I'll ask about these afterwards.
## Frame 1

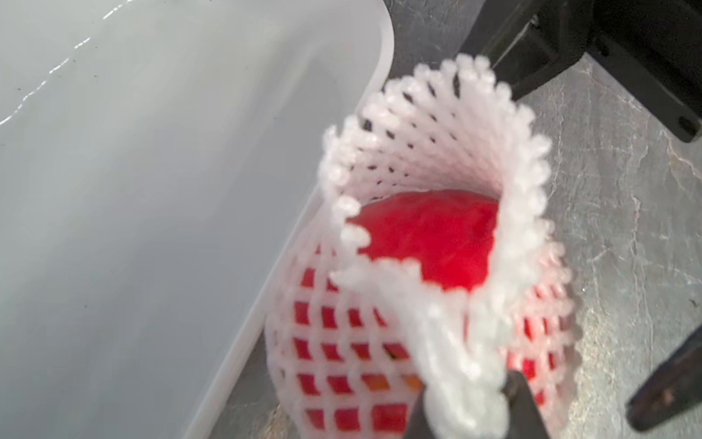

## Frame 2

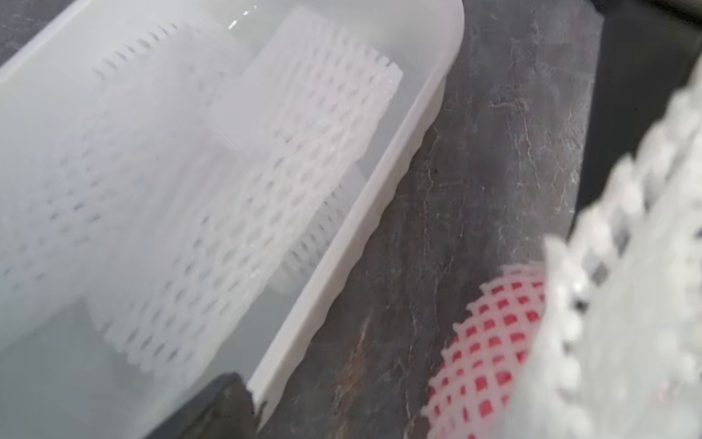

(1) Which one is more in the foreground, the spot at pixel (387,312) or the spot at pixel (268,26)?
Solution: The spot at pixel (387,312)
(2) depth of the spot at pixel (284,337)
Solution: About 16.9 centimeters
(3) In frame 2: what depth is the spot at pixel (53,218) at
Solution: About 24.7 centimeters
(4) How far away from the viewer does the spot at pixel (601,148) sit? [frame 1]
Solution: About 26.4 centimeters
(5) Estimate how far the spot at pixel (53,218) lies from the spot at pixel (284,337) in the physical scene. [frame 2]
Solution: About 13.9 centimeters
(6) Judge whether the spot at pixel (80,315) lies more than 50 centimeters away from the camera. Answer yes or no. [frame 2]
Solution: No
